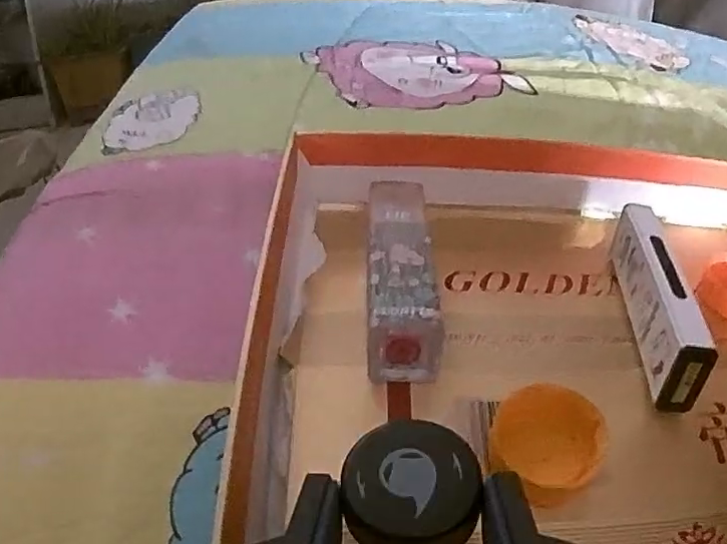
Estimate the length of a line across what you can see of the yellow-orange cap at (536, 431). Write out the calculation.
Real size ≈ 3.1 cm
Edge pixels: (499, 401), (592, 478)
Size in pixels = √((592 - 499)² + (478 - 401)²) = 121 px
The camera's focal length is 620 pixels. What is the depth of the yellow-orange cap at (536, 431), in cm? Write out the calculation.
Depth = focal length · real size / size in pixels = 620 · 3.1 / 121 = 15.9 cm
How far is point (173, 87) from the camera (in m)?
0.313
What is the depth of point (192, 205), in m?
0.232
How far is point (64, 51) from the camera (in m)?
1.422
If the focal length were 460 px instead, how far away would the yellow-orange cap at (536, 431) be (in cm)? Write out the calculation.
Depth = focal length · real size / size in pixels = 460 · 3.1 / 121 = 11.8 cm
